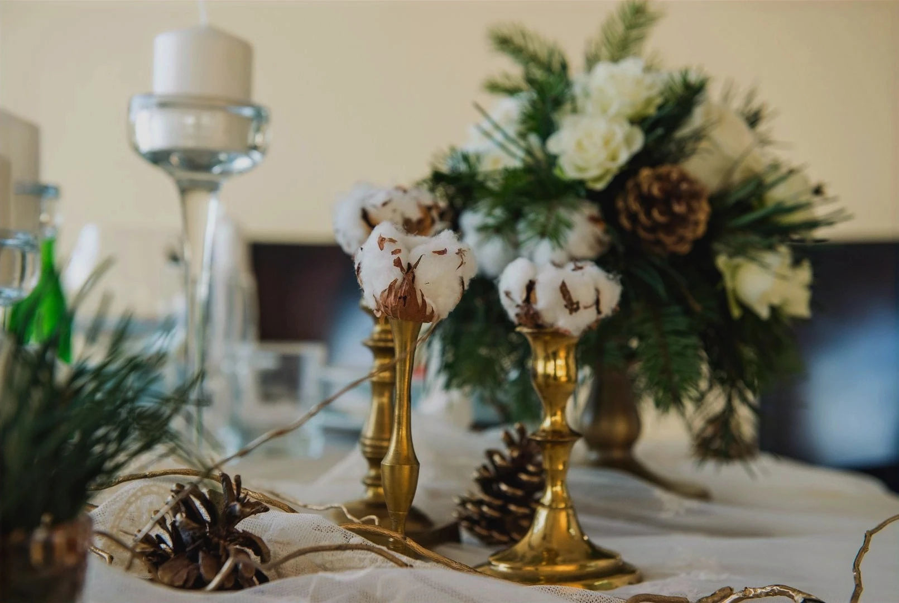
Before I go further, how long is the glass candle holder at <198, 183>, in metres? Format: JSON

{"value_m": 0.261}

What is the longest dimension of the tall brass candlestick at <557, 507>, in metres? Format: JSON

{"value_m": 0.150}

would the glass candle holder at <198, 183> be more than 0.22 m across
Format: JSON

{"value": false}

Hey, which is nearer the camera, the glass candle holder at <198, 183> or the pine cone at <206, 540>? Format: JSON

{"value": "pine cone"}

